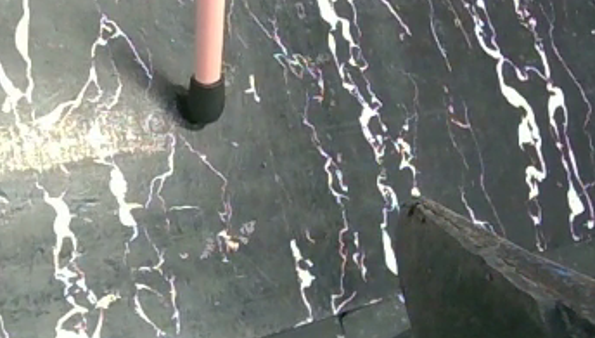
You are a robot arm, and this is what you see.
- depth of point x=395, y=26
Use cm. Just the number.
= 49.9
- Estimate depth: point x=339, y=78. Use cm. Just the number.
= 46.2
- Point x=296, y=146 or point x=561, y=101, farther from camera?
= point x=561, y=101
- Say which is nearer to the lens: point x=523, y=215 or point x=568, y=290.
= point x=568, y=290
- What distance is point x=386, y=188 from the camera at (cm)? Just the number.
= 46.6
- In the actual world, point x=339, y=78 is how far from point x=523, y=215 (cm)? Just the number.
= 16.6
